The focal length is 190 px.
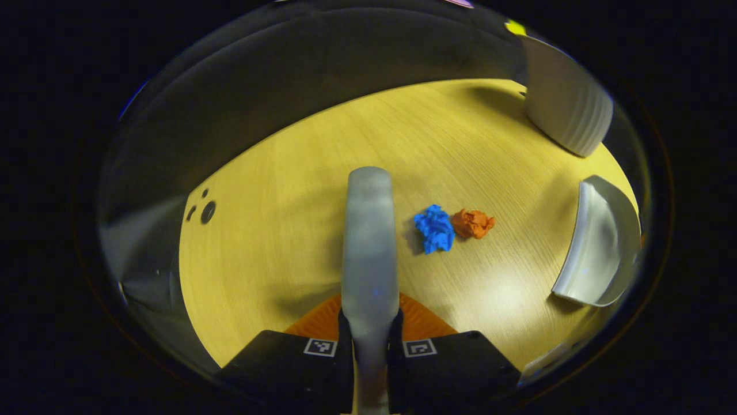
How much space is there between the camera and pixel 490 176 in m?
0.178

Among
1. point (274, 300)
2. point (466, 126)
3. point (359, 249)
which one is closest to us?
point (359, 249)

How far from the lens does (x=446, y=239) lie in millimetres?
148

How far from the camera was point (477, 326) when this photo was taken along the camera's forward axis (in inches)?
4.44

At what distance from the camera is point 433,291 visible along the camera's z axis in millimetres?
139

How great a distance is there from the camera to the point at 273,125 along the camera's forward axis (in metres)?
0.283

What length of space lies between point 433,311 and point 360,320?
7.7cm

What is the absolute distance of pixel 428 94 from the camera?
0.922 ft

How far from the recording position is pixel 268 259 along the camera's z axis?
0.588ft

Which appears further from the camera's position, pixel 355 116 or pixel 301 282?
pixel 355 116

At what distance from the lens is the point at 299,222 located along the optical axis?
194 mm

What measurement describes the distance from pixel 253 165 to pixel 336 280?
261 millimetres

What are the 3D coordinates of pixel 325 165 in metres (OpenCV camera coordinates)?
(-0.055, -0.067, 0.227)

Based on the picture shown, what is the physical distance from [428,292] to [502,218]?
113mm

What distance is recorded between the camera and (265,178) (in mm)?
242

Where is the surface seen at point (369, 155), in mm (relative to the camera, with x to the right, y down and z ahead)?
(2, -80, 222)

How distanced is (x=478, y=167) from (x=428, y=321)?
0.632 ft

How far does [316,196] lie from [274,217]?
0.062 metres

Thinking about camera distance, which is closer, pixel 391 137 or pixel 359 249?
pixel 359 249

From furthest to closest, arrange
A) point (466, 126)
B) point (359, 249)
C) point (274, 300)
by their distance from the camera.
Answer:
1. point (466, 126)
2. point (274, 300)
3. point (359, 249)

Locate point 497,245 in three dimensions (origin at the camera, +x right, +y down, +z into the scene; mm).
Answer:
(125, 37, 144)

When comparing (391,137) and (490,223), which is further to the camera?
(391,137)

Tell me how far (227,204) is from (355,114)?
0.904ft
